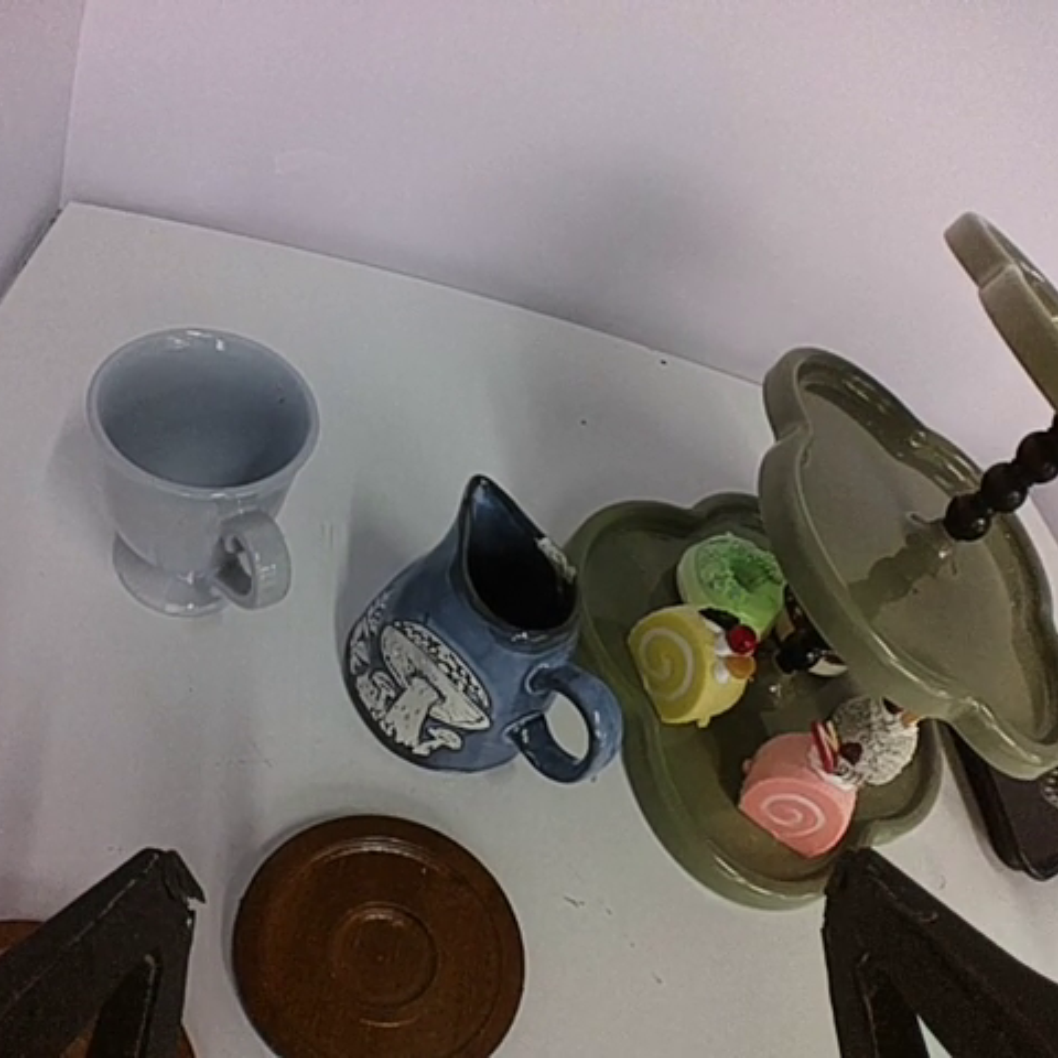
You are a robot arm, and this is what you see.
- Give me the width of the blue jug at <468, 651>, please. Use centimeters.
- 11.1 centimeters
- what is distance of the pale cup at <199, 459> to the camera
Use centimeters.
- 30.3 centimeters
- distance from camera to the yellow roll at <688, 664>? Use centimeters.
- 35.4 centimeters
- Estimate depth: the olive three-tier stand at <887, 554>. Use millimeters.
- 309 millimeters
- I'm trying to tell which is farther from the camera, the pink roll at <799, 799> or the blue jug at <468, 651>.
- The pink roll
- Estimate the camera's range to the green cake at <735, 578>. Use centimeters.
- 41.5 centimeters
